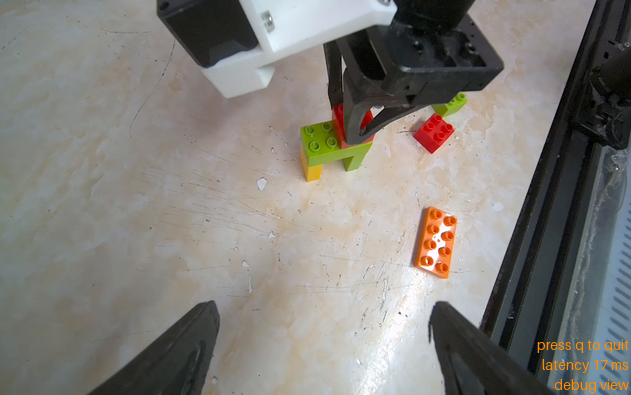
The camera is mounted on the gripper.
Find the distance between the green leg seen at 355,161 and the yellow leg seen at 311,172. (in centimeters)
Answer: 5.0
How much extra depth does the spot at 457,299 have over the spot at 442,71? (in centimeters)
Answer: 13.9
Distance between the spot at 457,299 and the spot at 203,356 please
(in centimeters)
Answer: 23.8
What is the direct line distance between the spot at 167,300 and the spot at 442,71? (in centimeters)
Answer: 26.6
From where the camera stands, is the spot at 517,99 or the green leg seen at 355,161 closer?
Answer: green leg seen at 355,161
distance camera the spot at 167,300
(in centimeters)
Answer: 22.0
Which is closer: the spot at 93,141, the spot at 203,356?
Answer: spot at 203,356
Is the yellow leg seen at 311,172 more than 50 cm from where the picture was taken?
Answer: No
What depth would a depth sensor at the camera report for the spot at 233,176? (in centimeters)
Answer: 25.7
